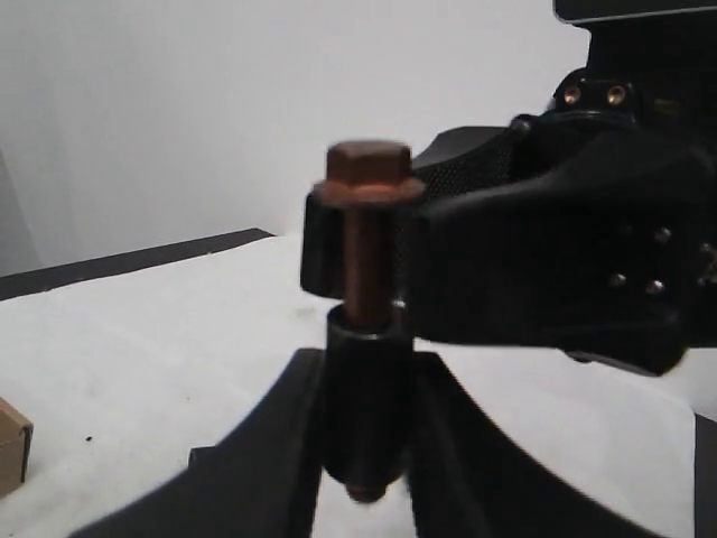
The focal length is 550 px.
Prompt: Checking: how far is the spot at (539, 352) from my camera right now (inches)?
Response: Approx. 26.5in

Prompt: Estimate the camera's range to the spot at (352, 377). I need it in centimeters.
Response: Approx. 10.0cm

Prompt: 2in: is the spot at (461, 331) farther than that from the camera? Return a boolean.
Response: True

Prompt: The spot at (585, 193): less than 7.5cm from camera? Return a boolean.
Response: False

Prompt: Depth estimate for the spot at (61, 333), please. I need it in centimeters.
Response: Approx. 49.6cm

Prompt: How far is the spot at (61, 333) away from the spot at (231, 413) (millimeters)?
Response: Approx. 180mm

